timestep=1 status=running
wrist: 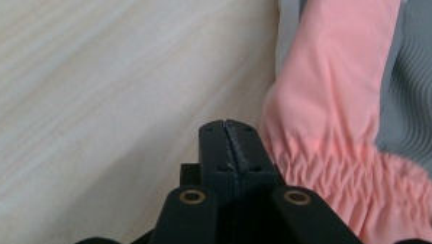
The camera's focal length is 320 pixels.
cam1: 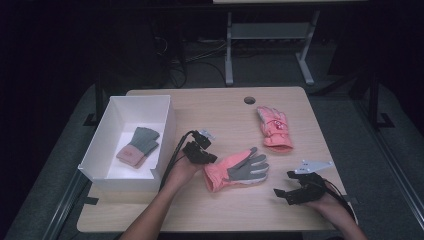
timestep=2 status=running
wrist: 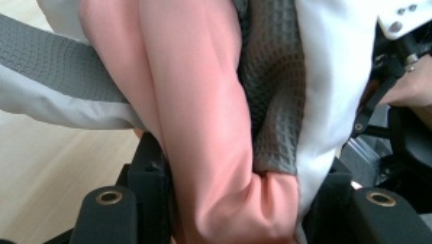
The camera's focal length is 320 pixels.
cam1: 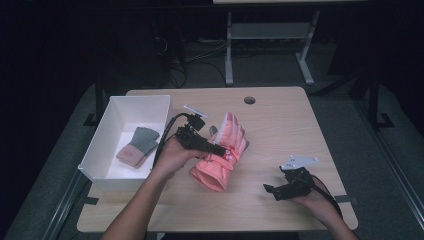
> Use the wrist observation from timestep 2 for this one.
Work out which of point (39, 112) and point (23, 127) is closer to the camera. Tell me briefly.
That would be point (39, 112).
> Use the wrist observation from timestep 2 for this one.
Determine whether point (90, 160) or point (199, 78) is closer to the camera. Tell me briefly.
Point (199, 78).
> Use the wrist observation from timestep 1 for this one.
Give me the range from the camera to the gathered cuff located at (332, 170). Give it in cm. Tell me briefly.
Looks like 13.3 centimeters.
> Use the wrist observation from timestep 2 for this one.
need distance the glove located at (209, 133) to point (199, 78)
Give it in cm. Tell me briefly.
roughly 1.3 centimeters
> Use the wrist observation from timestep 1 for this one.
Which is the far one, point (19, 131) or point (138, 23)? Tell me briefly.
point (138, 23)
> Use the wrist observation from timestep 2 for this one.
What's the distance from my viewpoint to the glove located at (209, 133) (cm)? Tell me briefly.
About 7.3 centimeters.
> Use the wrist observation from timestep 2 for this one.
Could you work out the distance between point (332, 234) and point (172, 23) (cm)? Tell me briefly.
Approximately 6.6 centimeters.
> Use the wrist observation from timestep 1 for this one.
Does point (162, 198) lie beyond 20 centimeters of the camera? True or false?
False
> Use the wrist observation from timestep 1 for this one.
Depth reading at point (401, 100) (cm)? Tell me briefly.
Approximately 17.2 centimeters.
